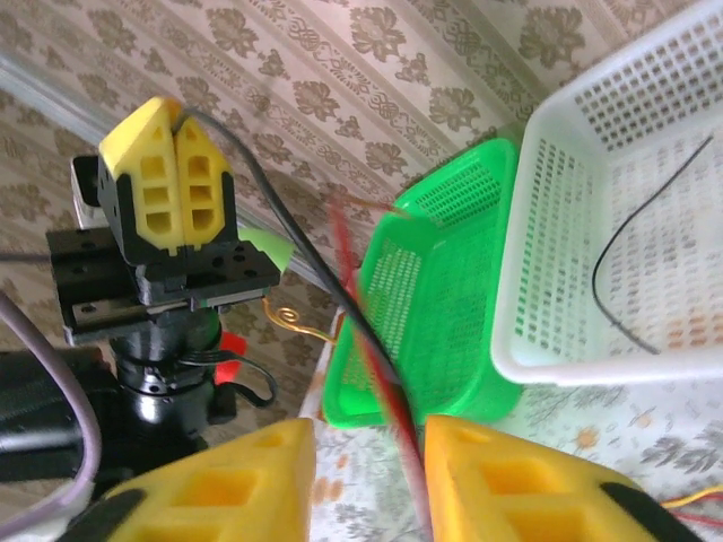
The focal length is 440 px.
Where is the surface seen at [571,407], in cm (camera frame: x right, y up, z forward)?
(18.8, -12.4, 39.9)

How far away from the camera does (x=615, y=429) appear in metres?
0.359

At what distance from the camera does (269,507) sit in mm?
60

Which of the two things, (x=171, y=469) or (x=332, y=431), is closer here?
(x=171, y=469)

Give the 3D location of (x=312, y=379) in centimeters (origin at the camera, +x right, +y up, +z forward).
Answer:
(-9.9, -20.6, 83.0)

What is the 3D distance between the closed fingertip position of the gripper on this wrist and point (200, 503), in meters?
0.036

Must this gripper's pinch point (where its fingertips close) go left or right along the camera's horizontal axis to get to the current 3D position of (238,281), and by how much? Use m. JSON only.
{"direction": "left", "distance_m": 0.064}

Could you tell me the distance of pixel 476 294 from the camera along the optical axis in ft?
1.912

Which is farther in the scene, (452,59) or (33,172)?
(33,172)

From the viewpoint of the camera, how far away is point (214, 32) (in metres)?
0.579

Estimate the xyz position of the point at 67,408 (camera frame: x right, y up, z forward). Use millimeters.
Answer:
(-156, -72, 228)

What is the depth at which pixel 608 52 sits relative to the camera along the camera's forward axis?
0.461 metres

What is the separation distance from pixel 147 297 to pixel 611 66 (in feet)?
1.585

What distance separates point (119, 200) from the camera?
179 mm

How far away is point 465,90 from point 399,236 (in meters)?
0.244

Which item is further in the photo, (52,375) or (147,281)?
(52,375)

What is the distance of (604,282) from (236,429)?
663 mm

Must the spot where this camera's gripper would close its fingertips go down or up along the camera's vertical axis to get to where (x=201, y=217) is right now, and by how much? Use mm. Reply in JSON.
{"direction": "up", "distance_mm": 61}

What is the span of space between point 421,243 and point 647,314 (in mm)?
378

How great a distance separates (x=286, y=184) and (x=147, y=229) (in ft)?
2.071

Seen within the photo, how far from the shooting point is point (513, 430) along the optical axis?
0.432 metres

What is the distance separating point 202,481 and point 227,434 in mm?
802

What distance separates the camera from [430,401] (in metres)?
0.543

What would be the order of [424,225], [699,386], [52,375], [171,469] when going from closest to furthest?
[171,469]
[52,375]
[699,386]
[424,225]

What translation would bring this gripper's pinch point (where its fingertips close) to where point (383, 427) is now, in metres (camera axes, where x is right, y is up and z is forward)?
(0.024, -0.175, 0.498)

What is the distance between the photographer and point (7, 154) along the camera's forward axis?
708 millimetres

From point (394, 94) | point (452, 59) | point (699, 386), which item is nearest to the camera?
point (699, 386)
